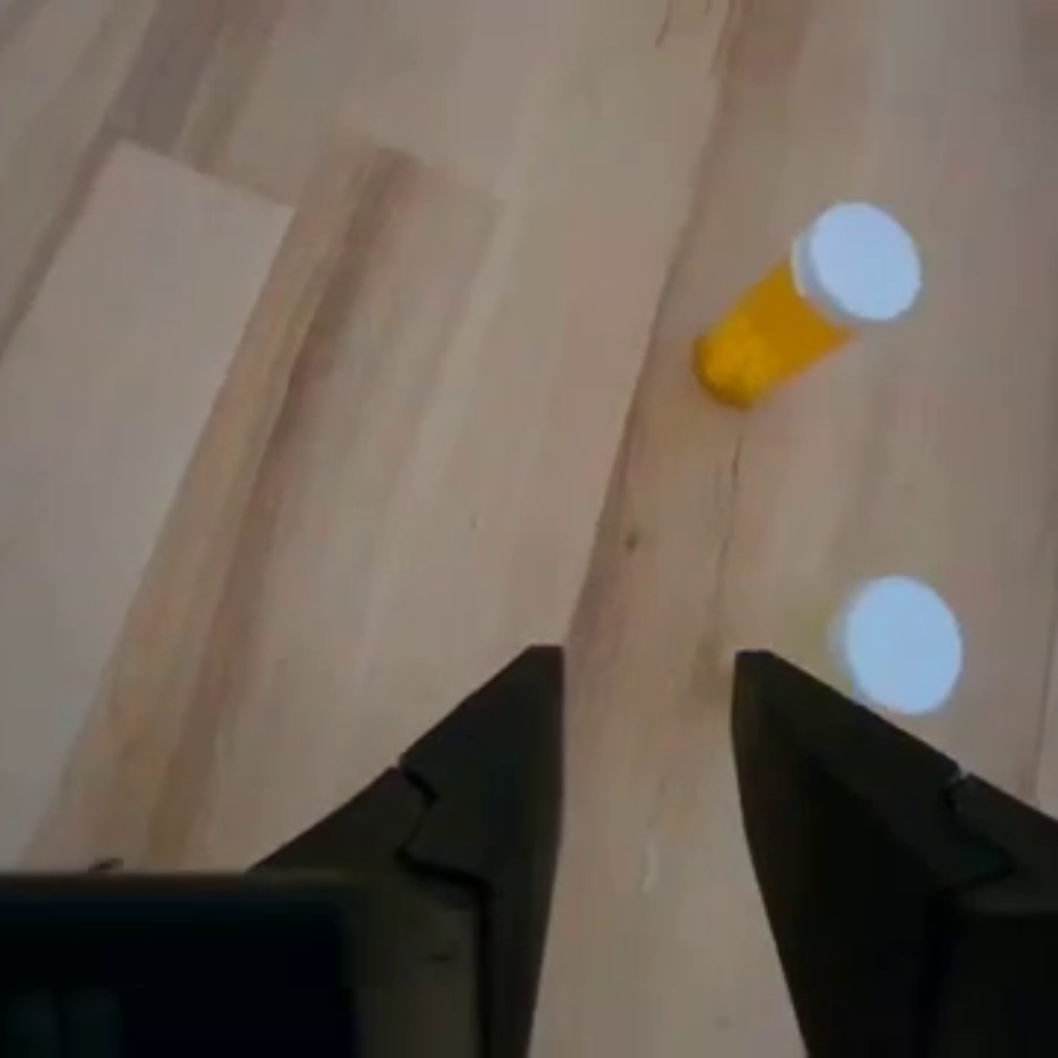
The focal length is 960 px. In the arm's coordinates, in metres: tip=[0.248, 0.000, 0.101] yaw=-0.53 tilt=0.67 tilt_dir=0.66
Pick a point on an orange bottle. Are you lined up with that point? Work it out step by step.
Orange bottle: at (806, 304)
Spot straight below the gripper: (483, 752)
Offset right in the picture ≈ 0.056 m
Offset up in the picture ≈ 0.091 m
Picture right, in the arm's axes = (cos(yaw), sin(yaw)) = (cos(-0.53), sin(-0.53)) = (0.863, -0.506)
Picture up, in the arm's axes = (-sin(yaw), cos(yaw)) = (0.506, 0.863)
Move = offset right × picture right + offset up × picture up = 0.056 × (0.863, -0.506) + 0.091 × (0.506, 0.863) = (0.094, 0.050) m
Goal = tip + move = (0.248, 0.000) + (0.094, 0.050) = (0.342, 0.050) m
Length of the move = √(0.094² + 0.050²) = 0.106 m
Lined up (within 0.02 m)? 0.106 ≥ 0.02, so no
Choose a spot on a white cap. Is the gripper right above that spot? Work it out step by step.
White cap: at (900, 645)
Spot straight below the gripper: (483, 752)
Offset right in the picture ≈ 0.068 m
Offset up in the picture ≈ 0.018 m
Picture right, in the arm's axes = (cos(yaw), sin(yaw)) = (cos(-0.53), sin(-0.53)) = (0.863, -0.506)
Picture up, in the arm's axes = (-sin(yaw), cos(yaw)) = (0.506, 0.863)
Move = offset right × picture right + offset up × picture up = 0.068 × (0.863, -0.506) + 0.018 × (0.506, 0.863) = (0.068, -0.019) m
Goal = tip + move = (0.248, 0.000) + (0.068, -0.019) = (0.316, -0.019) m
Length of the move = √(0.068² + (-0.019)²) = 0.071 m
Lined up (within 0.02 m)? 0.071 ≥ 0.02, so no
